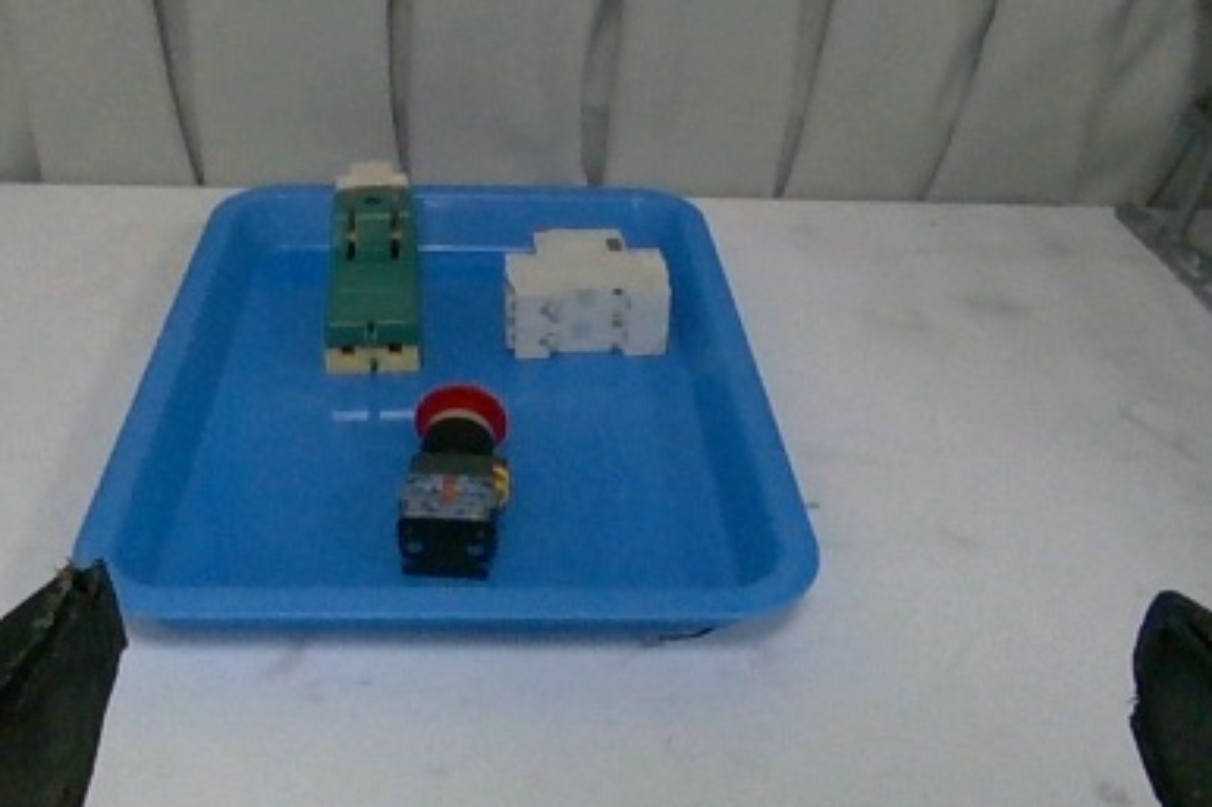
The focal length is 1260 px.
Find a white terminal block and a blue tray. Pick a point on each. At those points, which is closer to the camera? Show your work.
White terminal block: pixel (588, 290), depth ≈ 59.9 cm
Blue tray: pixel (246, 500), depth ≈ 51.4 cm
Depths: 51.4 < 59.9
Closer: blue tray
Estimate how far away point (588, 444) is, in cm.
54.9
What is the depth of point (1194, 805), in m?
0.090
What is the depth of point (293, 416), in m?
0.564
